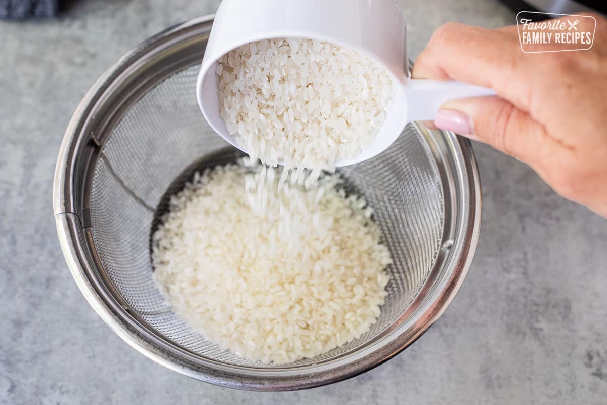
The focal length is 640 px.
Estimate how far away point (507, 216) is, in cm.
36.1
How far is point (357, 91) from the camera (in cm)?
27.9
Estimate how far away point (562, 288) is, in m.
0.348
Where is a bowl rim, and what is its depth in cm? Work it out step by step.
Pixel: (213, 370)
Endpoints: (52, 200), (444, 306)
Span in the image = √((444 - 52)² + (306 - 200)²) = 406 px
True span ≈ 17.9 cm
Depth = focal length × true span / span in the image = 640 × 17.9 / 406 = 28.2 cm
